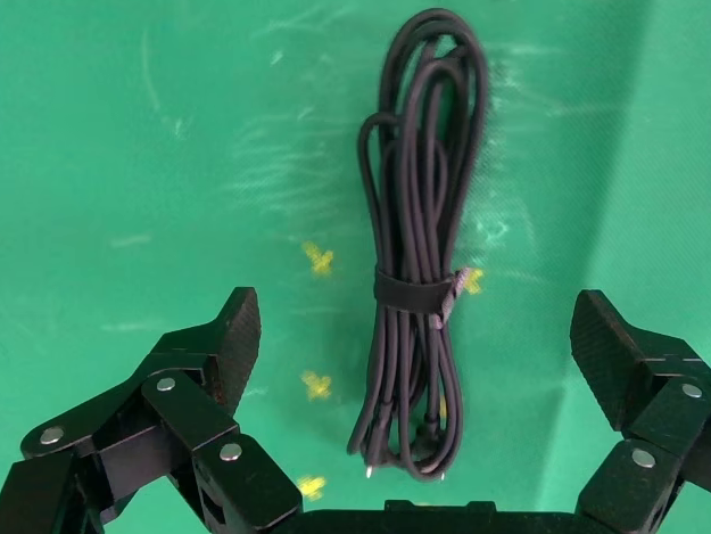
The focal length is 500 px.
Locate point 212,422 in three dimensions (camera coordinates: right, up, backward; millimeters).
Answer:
(-27, -29, -95)

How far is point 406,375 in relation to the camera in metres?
0.204

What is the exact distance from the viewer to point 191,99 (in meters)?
0.204

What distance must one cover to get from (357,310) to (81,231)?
128 millimetres

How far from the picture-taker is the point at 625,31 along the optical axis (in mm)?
172

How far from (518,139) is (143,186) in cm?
15.6

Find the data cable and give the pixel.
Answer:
(420, 238)

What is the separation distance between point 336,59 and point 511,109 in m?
0.070

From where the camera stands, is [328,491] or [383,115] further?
[328,491]

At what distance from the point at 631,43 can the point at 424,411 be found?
0.547 feet

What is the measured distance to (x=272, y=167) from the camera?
206 millimetres

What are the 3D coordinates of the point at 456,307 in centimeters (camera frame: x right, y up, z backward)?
(4.4, -1.8, -20.9)

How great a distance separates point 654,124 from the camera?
0.178 meters

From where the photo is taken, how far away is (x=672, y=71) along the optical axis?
173 millimetres

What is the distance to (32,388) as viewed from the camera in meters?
0.255

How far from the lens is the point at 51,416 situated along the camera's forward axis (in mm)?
258
